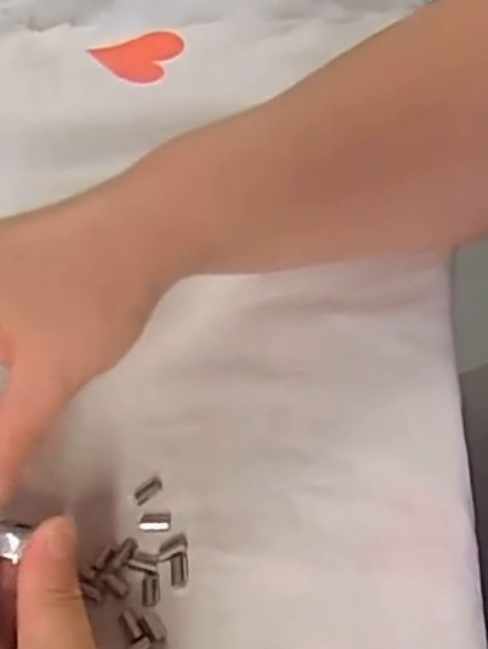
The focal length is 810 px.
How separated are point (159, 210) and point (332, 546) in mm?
137

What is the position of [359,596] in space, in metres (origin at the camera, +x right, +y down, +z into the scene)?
(0.042, 0.100, 0.288)

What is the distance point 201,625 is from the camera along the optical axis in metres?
0.283

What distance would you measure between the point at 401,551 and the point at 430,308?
0.350 ft

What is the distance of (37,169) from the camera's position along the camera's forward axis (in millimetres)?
397

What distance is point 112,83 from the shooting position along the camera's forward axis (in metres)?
0.423

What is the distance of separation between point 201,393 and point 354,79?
5.23 inches

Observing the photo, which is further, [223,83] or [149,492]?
[223,83]

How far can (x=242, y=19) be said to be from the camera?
44.4cm

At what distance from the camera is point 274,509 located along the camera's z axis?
12.11 inches

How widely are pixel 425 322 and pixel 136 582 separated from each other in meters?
0.161

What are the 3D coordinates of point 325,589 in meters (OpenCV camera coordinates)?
(0.030, 0.098, 0.290)

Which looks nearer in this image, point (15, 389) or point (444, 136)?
point (15, 389)

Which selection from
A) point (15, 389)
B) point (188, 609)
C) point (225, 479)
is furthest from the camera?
point (225, 479)

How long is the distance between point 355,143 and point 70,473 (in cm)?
16.4

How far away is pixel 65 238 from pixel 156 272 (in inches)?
1.24

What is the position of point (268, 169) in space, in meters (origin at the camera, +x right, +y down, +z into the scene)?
(0.008, -0.053, 0.296)

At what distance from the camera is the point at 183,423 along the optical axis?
0.328m

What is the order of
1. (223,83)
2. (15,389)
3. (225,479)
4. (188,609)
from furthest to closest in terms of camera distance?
(223,83) > (225,479) > (188,609) > (15,389)

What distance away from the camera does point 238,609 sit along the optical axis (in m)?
0.287

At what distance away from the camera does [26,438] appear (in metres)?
0.256

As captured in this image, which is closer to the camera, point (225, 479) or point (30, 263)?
point (30, 263)

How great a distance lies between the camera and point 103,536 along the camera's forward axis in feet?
0.984
